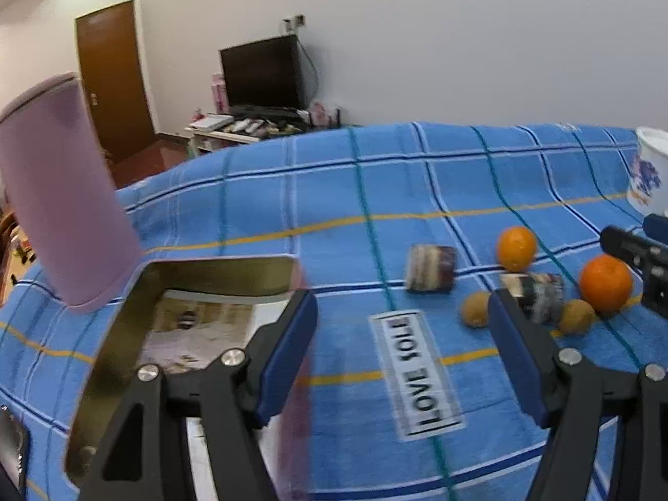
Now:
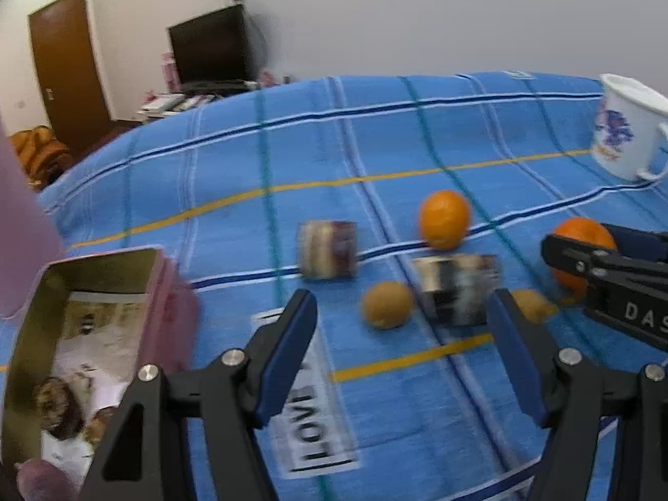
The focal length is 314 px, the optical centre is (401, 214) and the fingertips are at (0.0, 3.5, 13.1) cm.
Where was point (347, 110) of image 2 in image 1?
[430, 154]
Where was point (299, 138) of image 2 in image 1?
[391, 175]
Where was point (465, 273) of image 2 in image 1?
[539, 285]
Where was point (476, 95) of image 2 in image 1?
[534, 146]
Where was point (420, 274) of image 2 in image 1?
[506, 286]
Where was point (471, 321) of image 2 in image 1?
[544, 319]
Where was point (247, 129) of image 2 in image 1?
[343, 163]
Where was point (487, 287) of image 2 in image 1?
[554, 295]
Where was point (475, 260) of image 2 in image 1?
[545, 277]
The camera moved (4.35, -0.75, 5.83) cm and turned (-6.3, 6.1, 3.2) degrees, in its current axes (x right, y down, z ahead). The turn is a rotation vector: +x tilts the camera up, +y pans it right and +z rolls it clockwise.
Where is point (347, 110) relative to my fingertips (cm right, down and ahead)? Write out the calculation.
Same point in image 1: (430, 154)
Lens distortion: too large to triangulate
Depth ≈ 29.0 cm
Right of the camera ≈ -5.2 cm
Down from the camera ≈ -10.1 cm
Offset = (right, down, depth) − fingertips = (-5.2, -10.1, 29.0) − (0.0, 3.5, 13.1) = (-5.2, -13.6, 15.9) cm
Between the fingers? no
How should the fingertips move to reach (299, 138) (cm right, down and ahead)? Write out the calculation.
Same point in image 1: (391, 175)
Lens distortion: too large to triangulate
Depth ≈ 27.3 cm
Right of the camera ≈ -9.4 cm
Down from the camera ≈ -7.0 cm
Offset = (right, down, depth) − fingertips = (-9.4, -7.0, 27.3) − (0.0, 3.5, 13.1) = (-9.4, -10.5, 14.2) cm
Between the fingers? no
